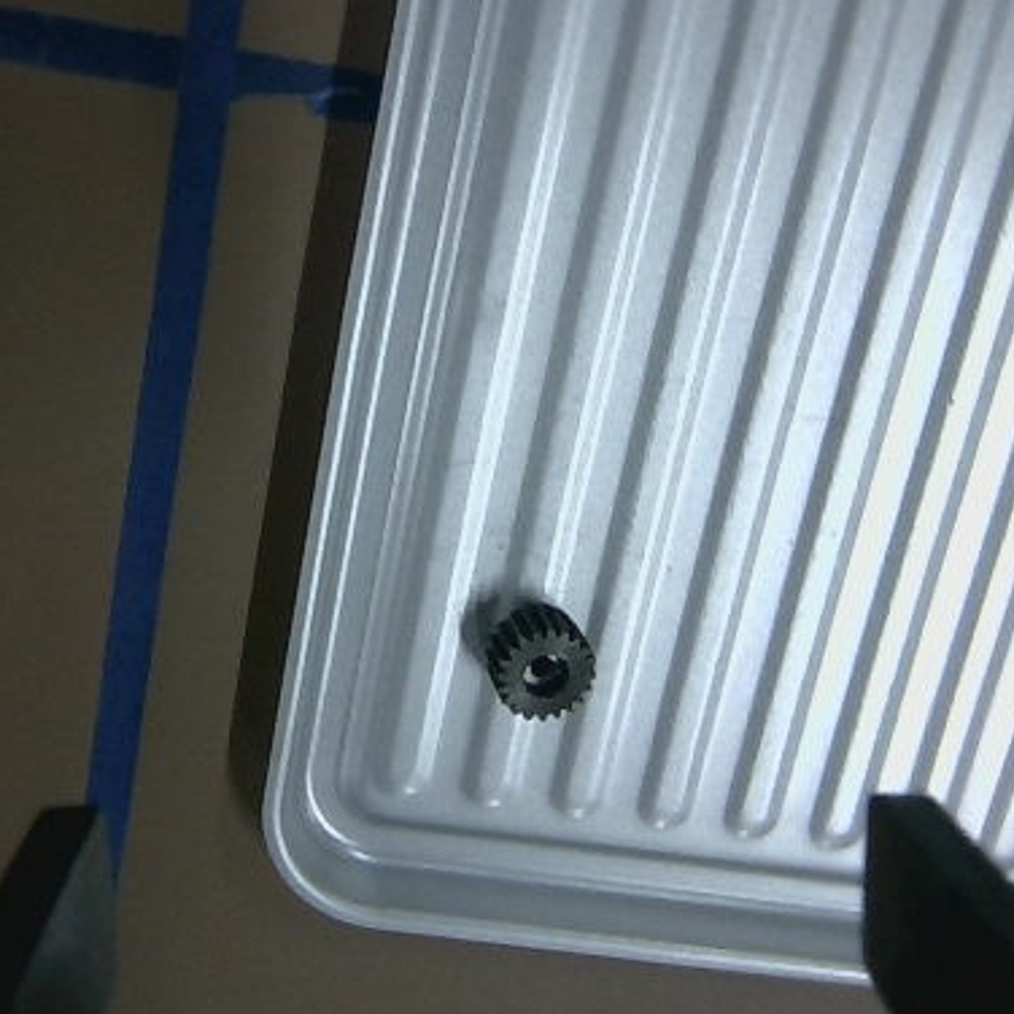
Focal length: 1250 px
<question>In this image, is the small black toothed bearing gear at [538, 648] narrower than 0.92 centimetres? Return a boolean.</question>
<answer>False</answer>
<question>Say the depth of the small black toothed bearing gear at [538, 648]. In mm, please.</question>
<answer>253 millimetres</answer>
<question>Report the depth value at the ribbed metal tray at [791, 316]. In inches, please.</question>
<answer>9.8 inches</answer>
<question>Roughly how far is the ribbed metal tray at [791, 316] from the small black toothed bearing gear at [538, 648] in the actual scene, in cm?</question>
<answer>8.3 centimetres</answer>
